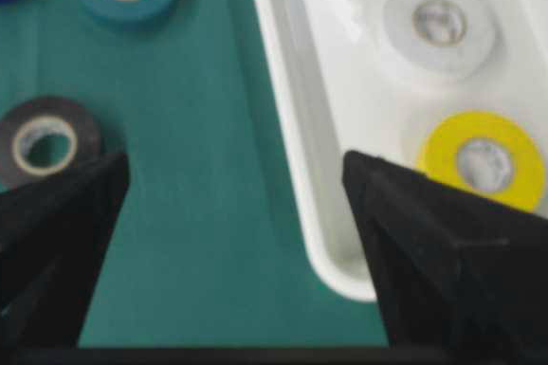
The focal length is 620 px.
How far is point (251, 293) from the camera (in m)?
0.358
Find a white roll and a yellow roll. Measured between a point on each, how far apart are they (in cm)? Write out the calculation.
White roll: pixel (439, 28), depth ~ 41.1 cm
Yellow roll: pixel (477, 152), depth ~ 38.1 cm
Difference in the image plane ~ 8.3 cm
Depth difference = 41.1 - 38.1 = 3.0 cm
Straight-line distance = sqrt(difference in the image plane**2 + depth difference**2) = sqrt(8.3**2 + 3.0**2) = 8.8 cm
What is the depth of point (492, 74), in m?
0.419
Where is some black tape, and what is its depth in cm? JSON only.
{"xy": [8, 170], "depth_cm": 35.8}
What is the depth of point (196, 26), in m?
0.422
